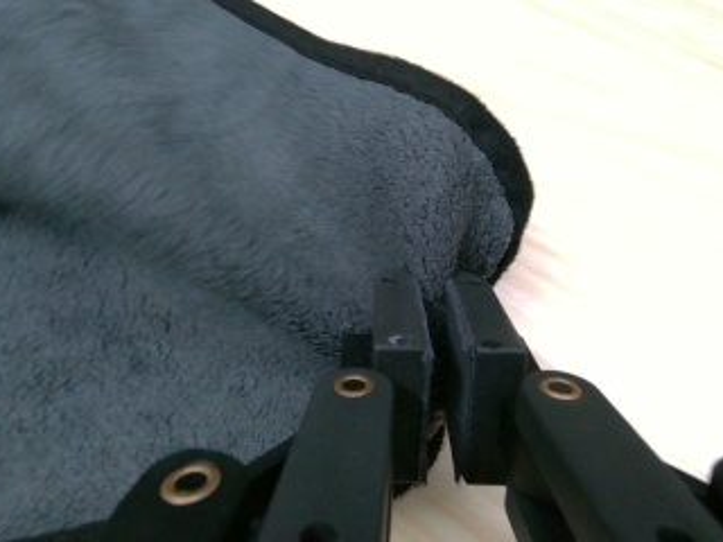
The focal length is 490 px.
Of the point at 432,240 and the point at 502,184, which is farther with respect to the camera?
the point at 502,184

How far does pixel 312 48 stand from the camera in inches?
7.53

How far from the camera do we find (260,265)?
0.436ft

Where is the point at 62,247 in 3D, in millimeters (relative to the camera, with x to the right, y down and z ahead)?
(-97, -8, 161)

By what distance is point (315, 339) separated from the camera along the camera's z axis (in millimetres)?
123

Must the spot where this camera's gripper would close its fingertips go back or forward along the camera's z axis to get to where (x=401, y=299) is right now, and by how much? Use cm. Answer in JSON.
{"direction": "back", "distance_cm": 2.1}

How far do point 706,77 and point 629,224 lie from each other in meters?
0.079

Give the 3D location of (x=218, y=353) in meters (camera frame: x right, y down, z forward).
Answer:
(-0.037, 0.021, 0.129)

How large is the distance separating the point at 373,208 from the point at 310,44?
0.095 metres

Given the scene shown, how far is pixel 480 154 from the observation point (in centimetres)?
15.6

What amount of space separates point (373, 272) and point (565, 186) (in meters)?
0.078

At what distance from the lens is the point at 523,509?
7.0 centimetres

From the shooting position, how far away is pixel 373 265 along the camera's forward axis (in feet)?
0.409

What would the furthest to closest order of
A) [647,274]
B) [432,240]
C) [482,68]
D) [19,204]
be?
[482,68]
[19,204]
[647,274]
[432,240]

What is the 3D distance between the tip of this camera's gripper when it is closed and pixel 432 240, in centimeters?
1.7

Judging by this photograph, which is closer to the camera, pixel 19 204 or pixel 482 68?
pixel 19 204

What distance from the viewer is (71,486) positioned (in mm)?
107

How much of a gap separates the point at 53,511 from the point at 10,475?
0.016 meters

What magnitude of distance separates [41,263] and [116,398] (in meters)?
0.063

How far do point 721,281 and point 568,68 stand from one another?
96mm

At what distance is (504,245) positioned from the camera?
0.134m

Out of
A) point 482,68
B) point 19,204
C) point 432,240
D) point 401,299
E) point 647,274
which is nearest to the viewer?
point 401,299

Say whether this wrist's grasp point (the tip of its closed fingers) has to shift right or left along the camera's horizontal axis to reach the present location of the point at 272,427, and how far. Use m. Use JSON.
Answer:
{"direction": "left", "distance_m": 0.033}

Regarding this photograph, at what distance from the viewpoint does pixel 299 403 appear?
0.375ft

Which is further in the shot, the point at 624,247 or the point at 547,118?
the point at 547,118

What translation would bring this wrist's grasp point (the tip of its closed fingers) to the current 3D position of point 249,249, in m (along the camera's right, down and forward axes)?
(-0.043, -0.012, 0.024)

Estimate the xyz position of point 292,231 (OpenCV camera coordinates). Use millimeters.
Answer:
(-19, -11, 137)
